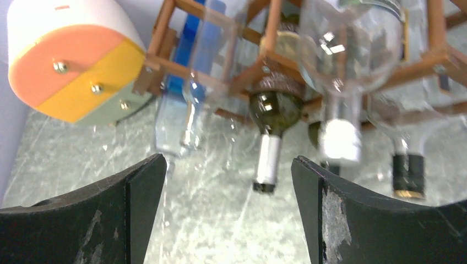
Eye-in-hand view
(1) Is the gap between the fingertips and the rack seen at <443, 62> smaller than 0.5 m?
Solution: yes
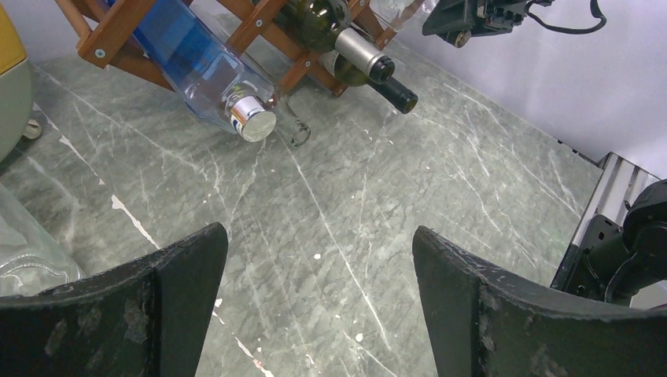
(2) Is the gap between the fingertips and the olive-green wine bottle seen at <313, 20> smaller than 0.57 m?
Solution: yes
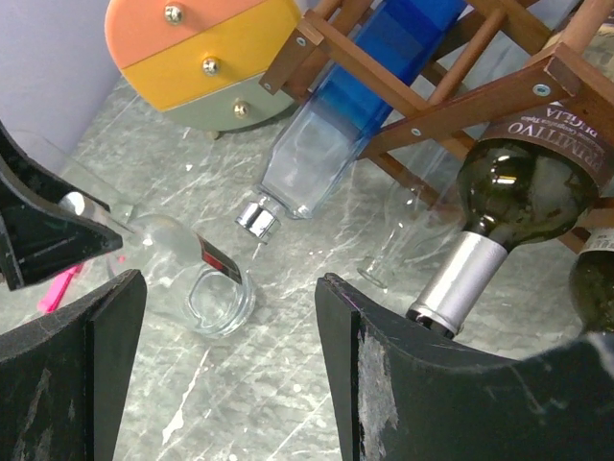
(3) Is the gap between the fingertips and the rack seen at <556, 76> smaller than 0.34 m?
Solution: yes
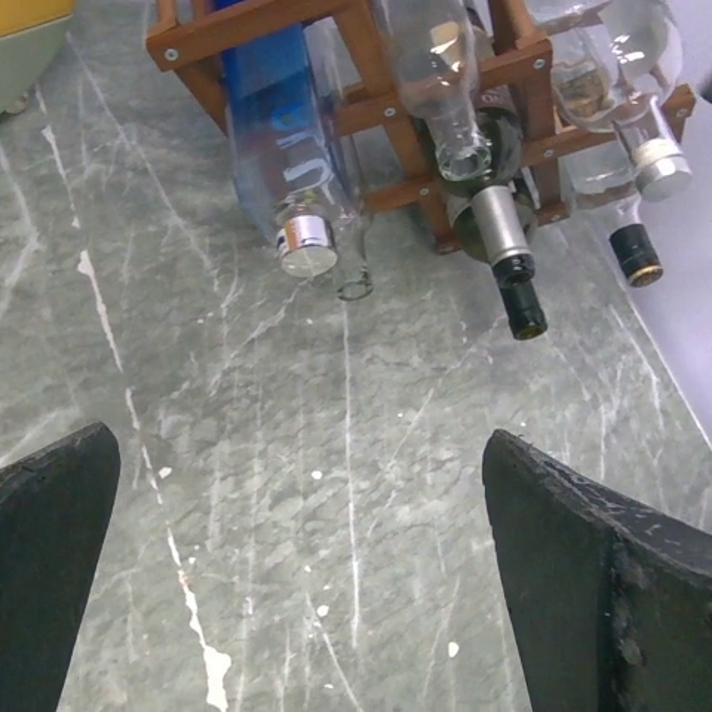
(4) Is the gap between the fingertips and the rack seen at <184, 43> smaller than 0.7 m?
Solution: yes
